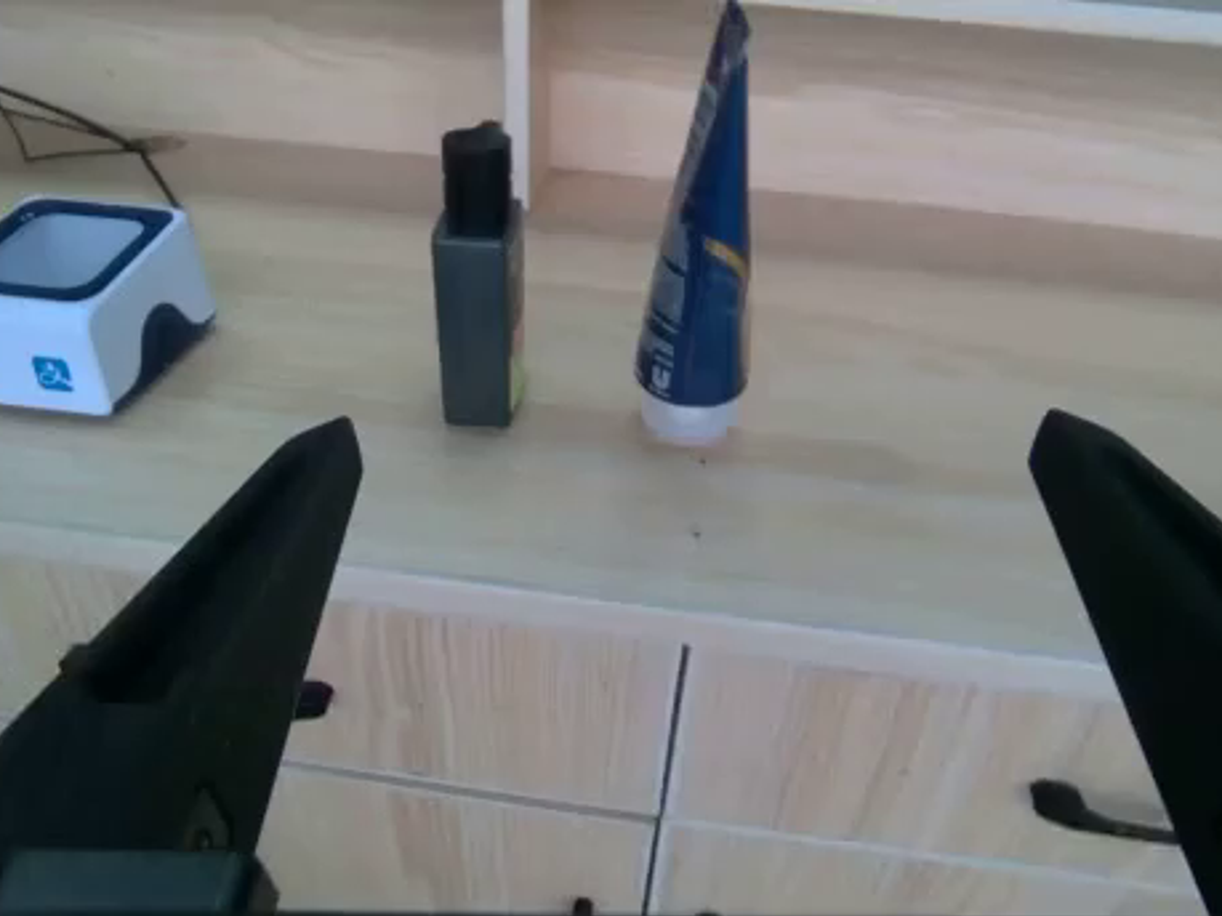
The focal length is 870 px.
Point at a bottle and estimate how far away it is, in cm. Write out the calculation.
Pixel: (477, 230)
Opposite edges: (477, 126), (477, 424)
Apparent span = 424 − 126 = 298 px
True span ≈ 14.0 cm
Depth = focal length × true span / apparent span = 870 × 14.0 / 298 = 40.9 cm
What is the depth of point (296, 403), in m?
0.46
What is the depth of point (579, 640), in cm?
36.1
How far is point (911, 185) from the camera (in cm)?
69.6
